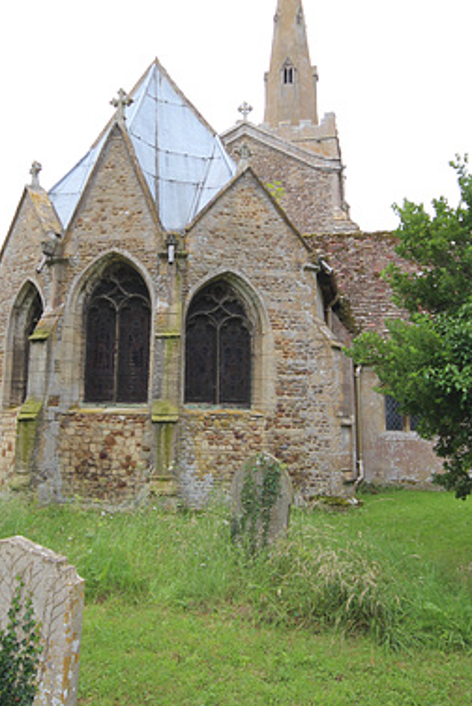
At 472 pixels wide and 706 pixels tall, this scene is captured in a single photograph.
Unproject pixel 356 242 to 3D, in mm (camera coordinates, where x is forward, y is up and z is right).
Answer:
(19115, 3330, 3589)

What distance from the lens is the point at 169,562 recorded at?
7.83 m

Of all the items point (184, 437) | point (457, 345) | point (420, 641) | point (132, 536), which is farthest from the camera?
point (184, 437)

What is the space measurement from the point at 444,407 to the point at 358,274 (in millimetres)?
11245

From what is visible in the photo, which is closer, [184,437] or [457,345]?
[457,345]

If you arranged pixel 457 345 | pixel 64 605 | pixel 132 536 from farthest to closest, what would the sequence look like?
pixel 132 536, pixel 457 345, pixel 64 605

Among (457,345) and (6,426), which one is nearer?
(457,345)

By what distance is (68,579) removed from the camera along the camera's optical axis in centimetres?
334

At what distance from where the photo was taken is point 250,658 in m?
5.56

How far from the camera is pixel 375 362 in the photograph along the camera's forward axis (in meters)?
9.09

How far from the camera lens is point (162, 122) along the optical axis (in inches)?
612

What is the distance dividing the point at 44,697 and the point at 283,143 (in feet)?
97.5

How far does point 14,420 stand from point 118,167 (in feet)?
18.9

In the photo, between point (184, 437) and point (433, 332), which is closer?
point (433, 332)

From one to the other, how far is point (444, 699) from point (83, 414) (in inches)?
356

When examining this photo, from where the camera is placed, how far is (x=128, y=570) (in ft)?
23.9

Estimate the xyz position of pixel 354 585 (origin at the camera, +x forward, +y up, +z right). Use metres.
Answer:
(6.48, -2.17, 1.12)

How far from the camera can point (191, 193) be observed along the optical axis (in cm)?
1470

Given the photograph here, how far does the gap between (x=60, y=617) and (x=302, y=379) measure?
10.2 metres

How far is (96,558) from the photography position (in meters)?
7.43

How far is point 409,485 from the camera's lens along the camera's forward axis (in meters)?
17.2

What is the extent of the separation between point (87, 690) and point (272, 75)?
124 feet

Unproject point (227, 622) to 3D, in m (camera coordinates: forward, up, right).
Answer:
(6.40, -2.50, -0.09)
